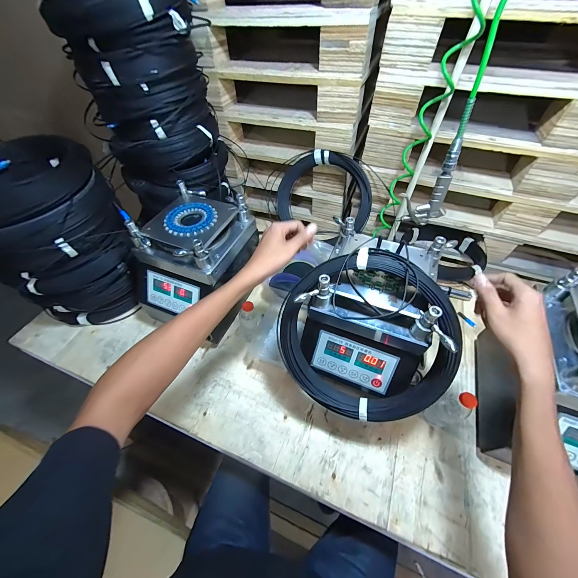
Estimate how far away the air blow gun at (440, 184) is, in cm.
51.7
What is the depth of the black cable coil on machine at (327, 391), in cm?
45.3
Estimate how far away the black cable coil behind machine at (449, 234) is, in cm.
86.3
